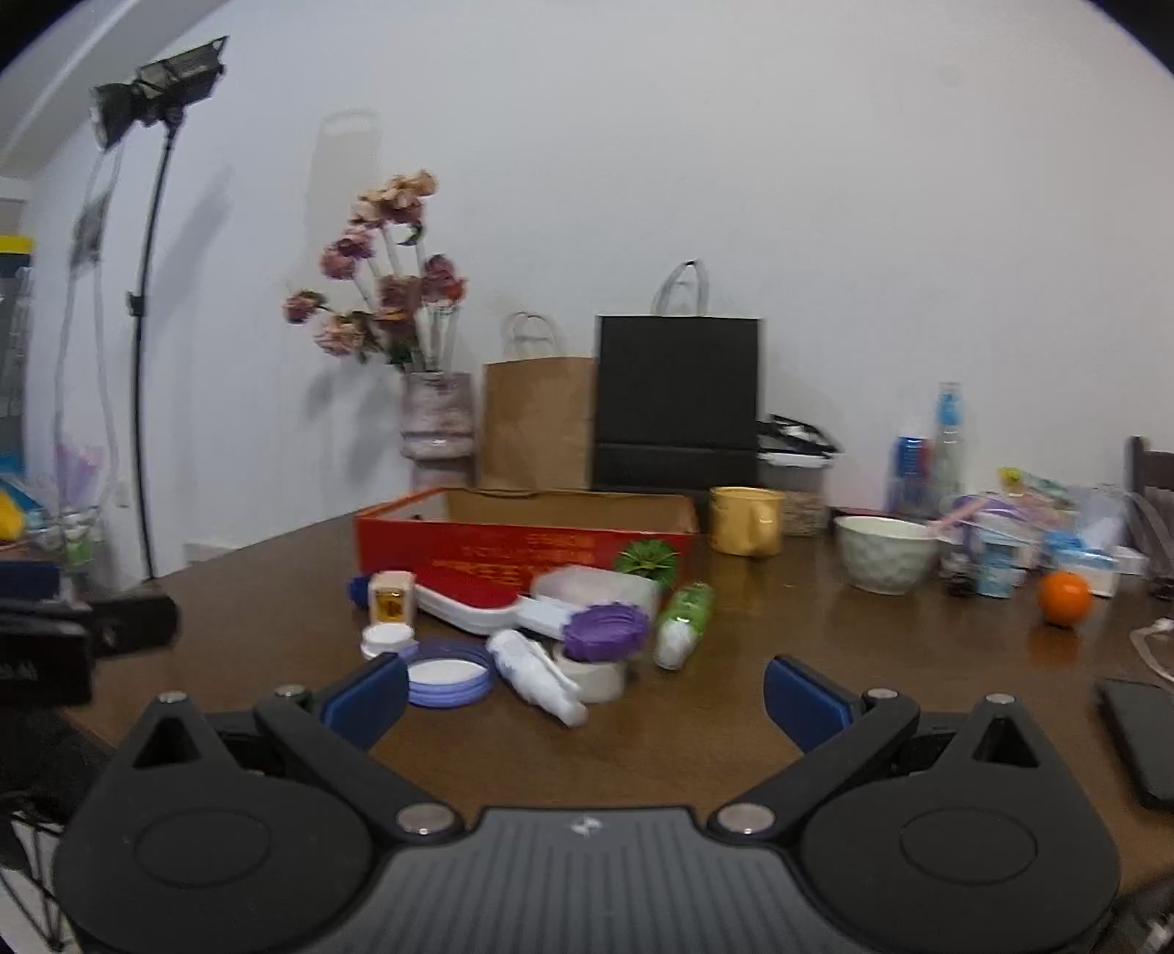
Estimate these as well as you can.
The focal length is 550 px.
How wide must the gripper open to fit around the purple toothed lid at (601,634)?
5.2cm.
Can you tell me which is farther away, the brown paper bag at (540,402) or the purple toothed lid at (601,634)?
The brown paper bag.
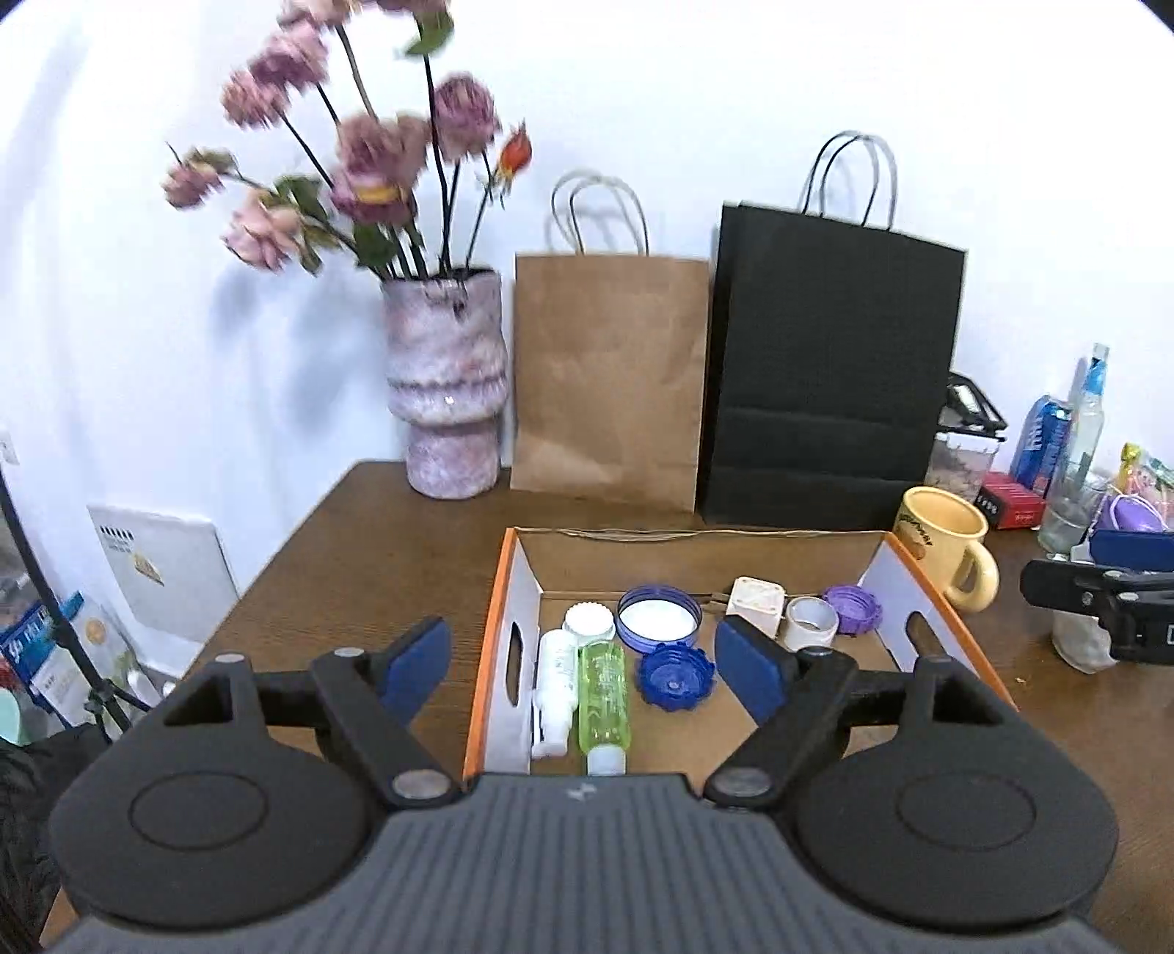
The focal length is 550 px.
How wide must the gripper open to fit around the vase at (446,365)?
12.4cm.
